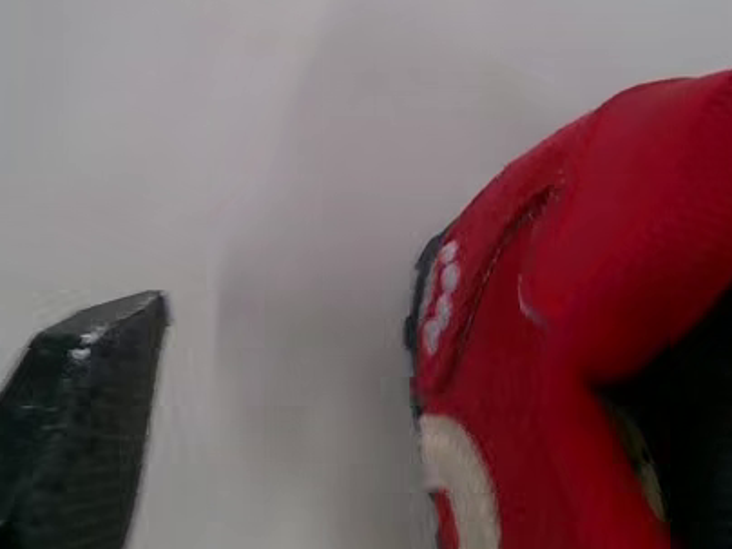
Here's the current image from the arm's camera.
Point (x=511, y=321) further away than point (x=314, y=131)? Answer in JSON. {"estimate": false}
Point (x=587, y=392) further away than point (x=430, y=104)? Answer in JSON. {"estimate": false}
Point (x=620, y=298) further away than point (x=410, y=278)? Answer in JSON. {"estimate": false}
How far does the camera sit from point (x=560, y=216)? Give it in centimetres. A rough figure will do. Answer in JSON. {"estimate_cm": 7}
